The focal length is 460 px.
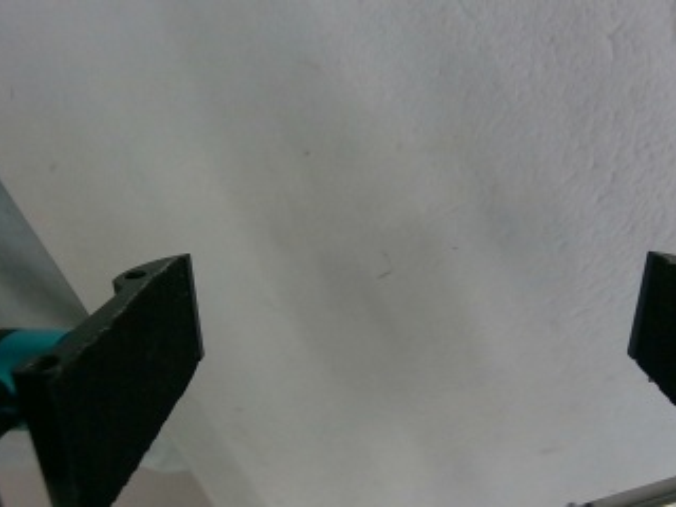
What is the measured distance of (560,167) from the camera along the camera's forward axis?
13.3cm

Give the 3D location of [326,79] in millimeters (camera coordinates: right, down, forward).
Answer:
(-3, -51, 135)

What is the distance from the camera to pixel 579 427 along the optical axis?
0.152m

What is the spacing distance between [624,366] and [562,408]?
24 mm

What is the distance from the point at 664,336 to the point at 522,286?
5.9 cm

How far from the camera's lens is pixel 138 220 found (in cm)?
15.2

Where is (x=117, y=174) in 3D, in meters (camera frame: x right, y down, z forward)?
(-0.070, -0.025, 0.149)

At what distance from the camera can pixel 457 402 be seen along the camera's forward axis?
0.155 m

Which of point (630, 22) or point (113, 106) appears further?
point (113, 106)

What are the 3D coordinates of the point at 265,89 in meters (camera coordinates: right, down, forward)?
(-0.021, -0.049, 0.138)

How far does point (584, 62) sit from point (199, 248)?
0.422 feet

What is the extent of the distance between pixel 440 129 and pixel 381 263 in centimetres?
4.5

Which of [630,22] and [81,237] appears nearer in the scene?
[630,22]

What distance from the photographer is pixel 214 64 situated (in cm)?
13.7

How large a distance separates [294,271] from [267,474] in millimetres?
79

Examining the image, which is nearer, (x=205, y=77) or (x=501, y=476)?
(x=205, y=77)

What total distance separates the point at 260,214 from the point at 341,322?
0.143 ft

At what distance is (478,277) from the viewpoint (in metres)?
0.144

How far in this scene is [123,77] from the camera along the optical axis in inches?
5.56

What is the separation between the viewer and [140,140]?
0.477 ft

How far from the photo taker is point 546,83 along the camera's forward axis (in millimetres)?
128
